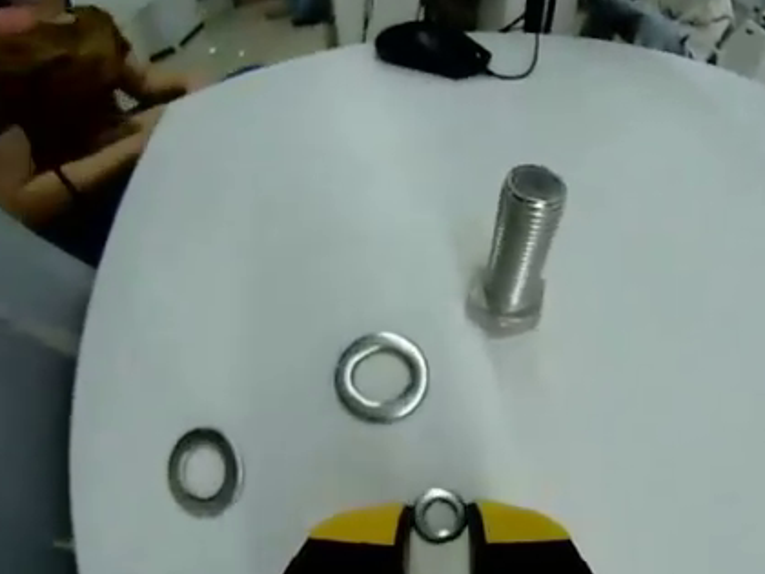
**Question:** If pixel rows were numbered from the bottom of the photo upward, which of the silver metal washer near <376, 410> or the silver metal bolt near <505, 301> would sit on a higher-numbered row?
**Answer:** the silver metal bolt

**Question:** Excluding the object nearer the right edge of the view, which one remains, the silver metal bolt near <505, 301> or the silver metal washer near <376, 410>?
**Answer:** the silver metal washer

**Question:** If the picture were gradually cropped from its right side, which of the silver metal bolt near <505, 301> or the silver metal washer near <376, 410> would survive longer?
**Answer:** the silver metal washer

